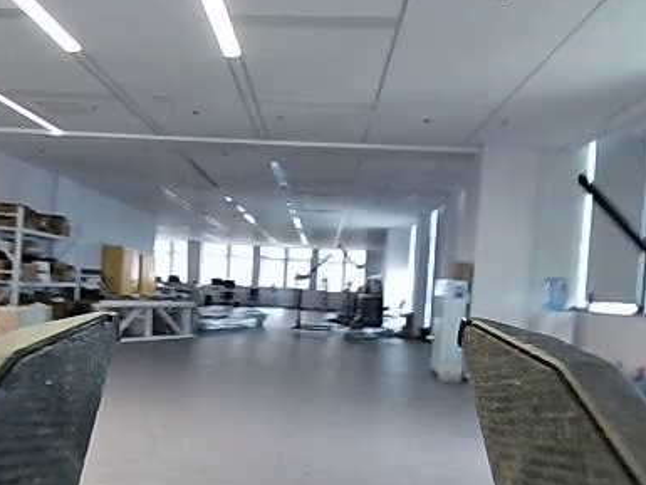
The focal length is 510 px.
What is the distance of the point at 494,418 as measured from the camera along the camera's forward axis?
86 mm

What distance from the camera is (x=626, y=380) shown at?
67mm

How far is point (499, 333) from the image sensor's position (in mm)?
85

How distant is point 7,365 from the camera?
0.063 meters

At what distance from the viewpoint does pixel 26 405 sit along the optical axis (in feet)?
0.215

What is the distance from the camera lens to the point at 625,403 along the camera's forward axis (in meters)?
0.063

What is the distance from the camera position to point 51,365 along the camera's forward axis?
72 millimetres

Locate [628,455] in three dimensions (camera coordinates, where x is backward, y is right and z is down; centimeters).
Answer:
(-5.6, 3.4, 2.4)

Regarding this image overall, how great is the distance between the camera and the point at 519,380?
0.255 feet

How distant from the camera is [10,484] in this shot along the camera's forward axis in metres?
0.061
